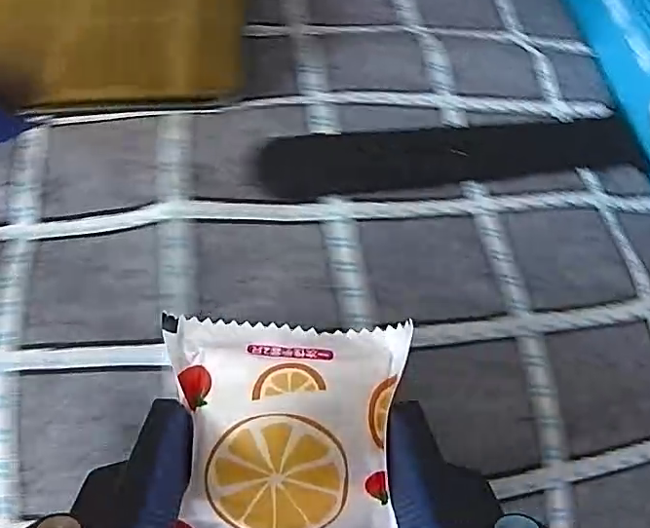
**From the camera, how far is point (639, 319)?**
16cm

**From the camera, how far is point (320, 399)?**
12cm

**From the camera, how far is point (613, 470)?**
14cm

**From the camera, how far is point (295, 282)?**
15cm

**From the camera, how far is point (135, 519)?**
8cm

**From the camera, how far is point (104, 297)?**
14cm

